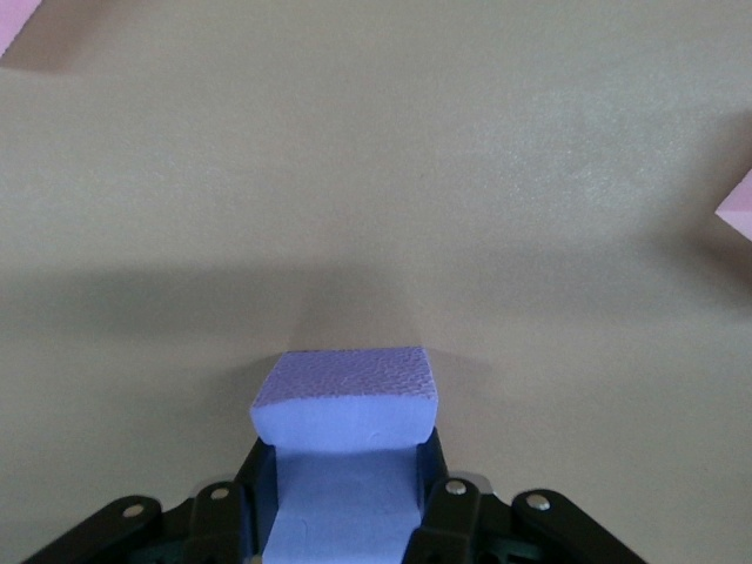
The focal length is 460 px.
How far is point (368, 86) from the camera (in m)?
0.18
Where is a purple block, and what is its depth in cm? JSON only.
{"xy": [361, 400], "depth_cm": 13.9}
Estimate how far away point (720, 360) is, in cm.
19.3
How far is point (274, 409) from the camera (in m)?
0.14
